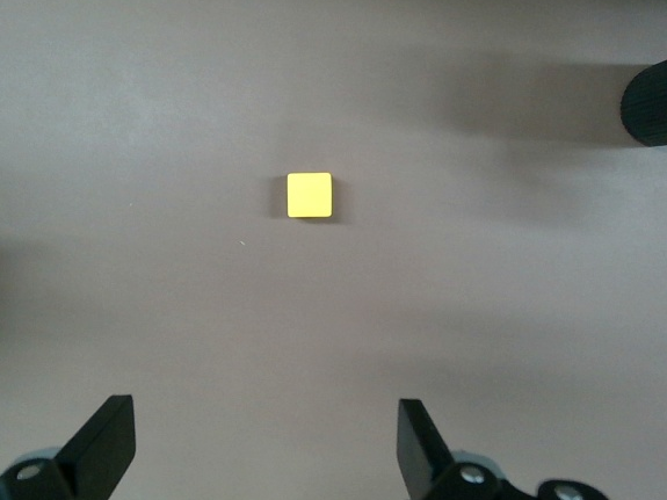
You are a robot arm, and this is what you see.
what move, relative to the hand itself, reaches the block at (311,196)
Answer in mm.
Answer: 27 to the right / 76 up / 357 forward
